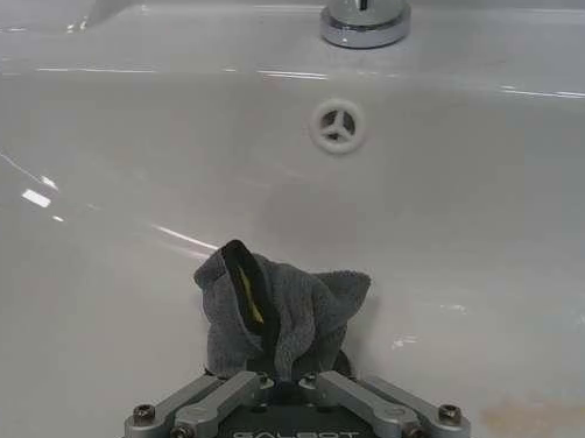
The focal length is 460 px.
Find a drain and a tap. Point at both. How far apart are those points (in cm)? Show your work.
Drain: pixel (337, 121), depth ≈ 23.6 cm
Tap: pixel (365, 14), depth ≈ 24.1 cm
Difference in the image plane ≈ 6.1 cm
Depth difference = 24.1 − 23.6 = 0.5 cm
Total distance = √(difference in the image plane² + depth difference²) = √(6.1² + 0.5²) = 6.1 cm
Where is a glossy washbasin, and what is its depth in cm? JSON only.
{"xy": [72, 170], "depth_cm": 29.7}
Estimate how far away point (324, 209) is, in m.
0.263
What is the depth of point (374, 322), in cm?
26.2
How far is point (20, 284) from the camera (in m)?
0.278
